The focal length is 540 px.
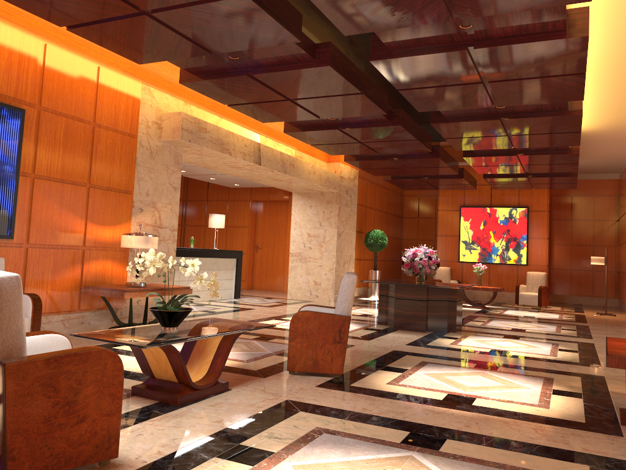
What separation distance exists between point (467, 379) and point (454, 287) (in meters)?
3.09

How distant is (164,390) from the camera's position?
13.2ft

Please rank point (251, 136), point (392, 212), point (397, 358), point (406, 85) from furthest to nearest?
1. point (392, 212)
2. point (251, 136)
3. point (406, 85)
4. point (397, 358)

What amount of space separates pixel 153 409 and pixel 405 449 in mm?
1745

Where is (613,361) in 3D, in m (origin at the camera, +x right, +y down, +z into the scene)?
(2.05, 1.01, 3.69)

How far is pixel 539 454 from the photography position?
3.23 m

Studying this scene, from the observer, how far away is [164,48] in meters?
5.91

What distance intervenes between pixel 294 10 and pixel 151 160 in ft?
12.0

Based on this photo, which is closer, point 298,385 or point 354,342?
point 298,385

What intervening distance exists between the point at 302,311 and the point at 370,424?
155 centimetres

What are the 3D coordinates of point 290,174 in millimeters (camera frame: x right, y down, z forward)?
(-475, -799, 11235)

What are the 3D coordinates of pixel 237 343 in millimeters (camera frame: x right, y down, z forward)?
(-928, 1592, 6656)

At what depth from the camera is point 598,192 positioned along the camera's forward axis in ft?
56.8

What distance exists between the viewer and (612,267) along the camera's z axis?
16.9 meters

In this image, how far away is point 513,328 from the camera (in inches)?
377

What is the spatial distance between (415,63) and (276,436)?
4.25 m

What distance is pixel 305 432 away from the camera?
11.2ft

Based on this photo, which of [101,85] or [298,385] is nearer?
[298,385]

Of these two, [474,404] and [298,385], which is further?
[298,385]

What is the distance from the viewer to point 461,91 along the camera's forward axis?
6880 millimetres

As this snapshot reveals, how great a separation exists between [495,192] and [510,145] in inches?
276

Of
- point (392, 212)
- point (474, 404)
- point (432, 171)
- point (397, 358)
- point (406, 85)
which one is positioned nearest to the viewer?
point (474, 404)

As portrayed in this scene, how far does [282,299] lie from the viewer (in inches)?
527
